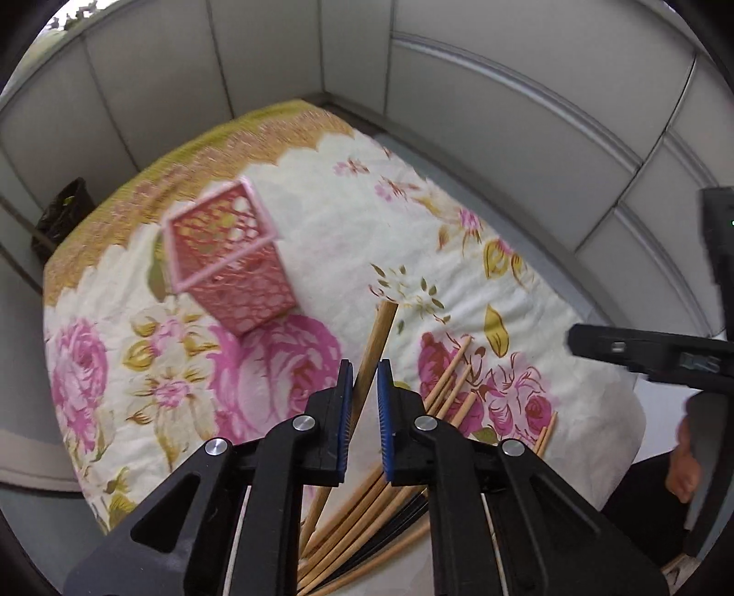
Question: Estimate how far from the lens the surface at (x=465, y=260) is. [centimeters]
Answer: about 27.5 cm

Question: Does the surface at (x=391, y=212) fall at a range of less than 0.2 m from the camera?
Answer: nope

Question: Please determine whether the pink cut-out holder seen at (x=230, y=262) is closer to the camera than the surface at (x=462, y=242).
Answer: yep

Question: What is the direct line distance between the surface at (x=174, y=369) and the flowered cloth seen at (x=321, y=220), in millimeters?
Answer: about 217 mm

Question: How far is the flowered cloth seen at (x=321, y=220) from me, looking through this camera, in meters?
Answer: about 0.298 m

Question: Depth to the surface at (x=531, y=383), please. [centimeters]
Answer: about 21.7 cm

